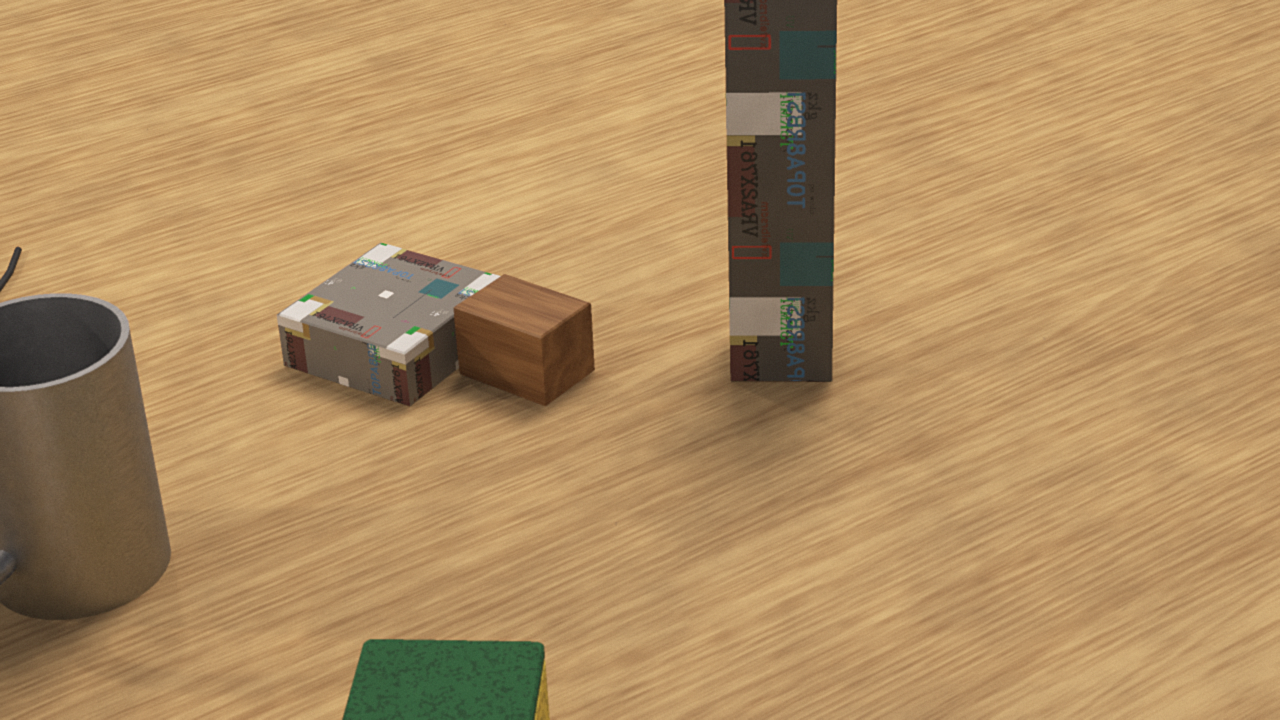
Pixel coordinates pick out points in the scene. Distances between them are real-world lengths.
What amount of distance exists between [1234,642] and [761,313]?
26.4 centimetres

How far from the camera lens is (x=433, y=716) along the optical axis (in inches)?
29.29

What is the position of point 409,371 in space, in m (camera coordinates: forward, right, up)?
(0.978, -0.105, -0.005)

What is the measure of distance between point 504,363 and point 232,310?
166 mm

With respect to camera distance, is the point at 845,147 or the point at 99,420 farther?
the point at 845,147

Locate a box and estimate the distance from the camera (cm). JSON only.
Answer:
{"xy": [381, 323], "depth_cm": 99.3}

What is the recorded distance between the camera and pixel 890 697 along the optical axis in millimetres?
803

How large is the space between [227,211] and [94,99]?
18.5 cm

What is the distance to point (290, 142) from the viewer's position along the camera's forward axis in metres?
1.23

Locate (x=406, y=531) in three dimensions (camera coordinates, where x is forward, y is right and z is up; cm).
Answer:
(90.4, -9.8, -7.2)

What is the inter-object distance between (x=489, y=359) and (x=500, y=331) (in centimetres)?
1.9

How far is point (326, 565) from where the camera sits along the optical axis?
0.89 m

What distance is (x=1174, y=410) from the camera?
0.96m

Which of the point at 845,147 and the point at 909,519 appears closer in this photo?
the point at 909,519

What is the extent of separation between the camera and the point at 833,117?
92.1cm

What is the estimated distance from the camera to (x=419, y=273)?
1.03 metres

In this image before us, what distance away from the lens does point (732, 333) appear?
3.217 feet

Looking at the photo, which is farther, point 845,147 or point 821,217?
point 845,147
